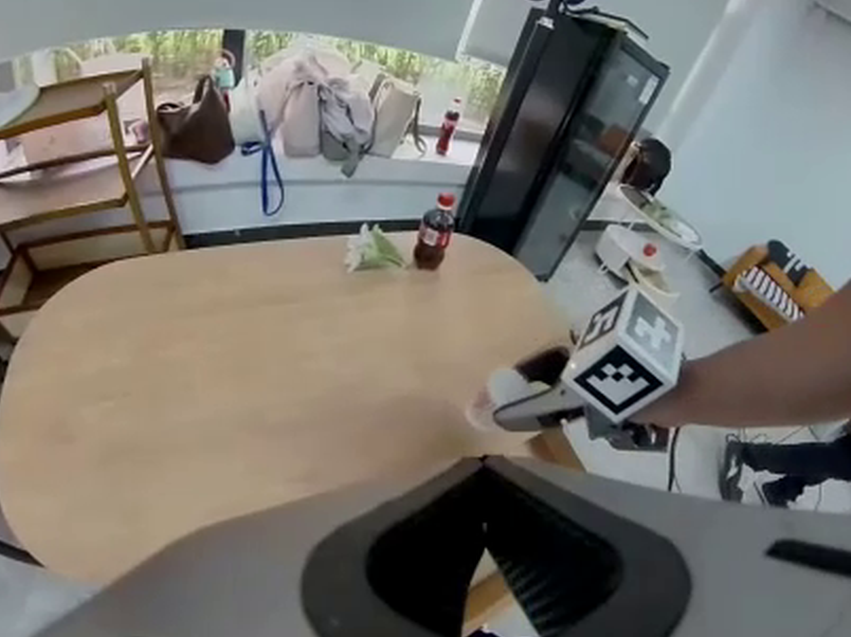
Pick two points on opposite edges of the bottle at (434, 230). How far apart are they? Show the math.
True span ≈ 15.4 cm
Edges: (423, 267), (447, 192)
Span in the image = sqrt((447 - 423)^2 + (267 - 192)^2) = 79 px
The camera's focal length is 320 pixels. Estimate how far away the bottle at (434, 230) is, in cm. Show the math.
Depth = focal length * true span / span in the image = 320 * 15.4 / 79 = 62.4 cm
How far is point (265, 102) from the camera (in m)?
0.838
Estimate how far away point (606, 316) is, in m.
0.254
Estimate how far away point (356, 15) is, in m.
0.869
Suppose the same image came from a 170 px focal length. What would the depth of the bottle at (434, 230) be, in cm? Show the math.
Depth = focal length * true span / span in the image = 170 * 15.4 / 79 = 33.1 cm
